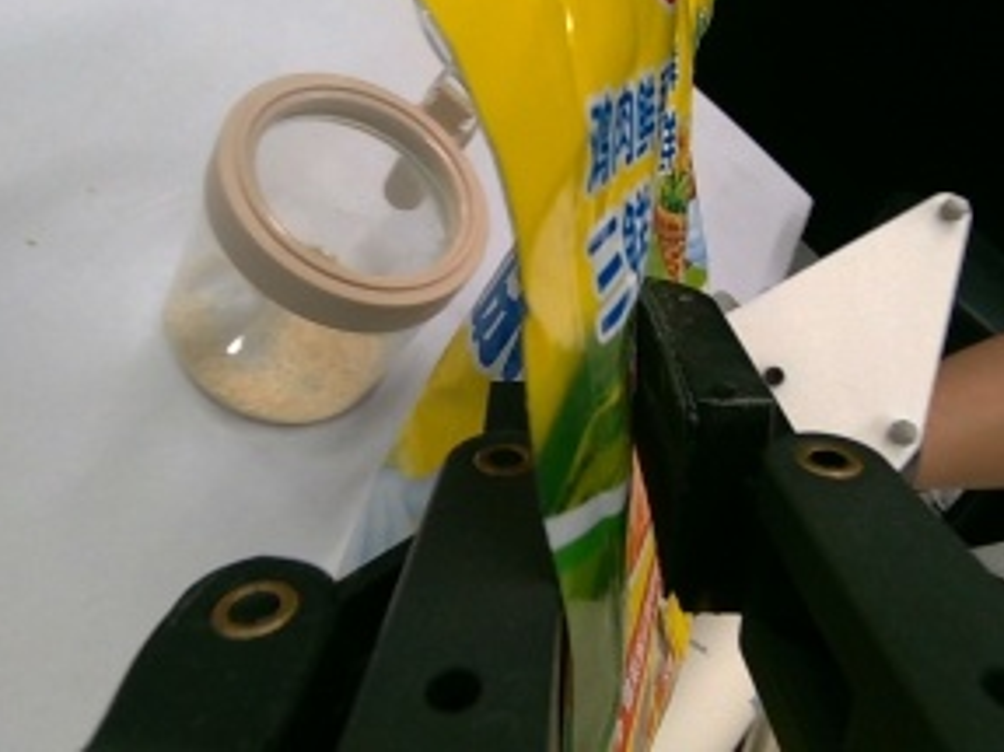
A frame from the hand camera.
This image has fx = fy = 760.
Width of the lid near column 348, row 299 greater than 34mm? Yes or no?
yes

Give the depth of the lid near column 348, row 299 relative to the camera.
0.197m

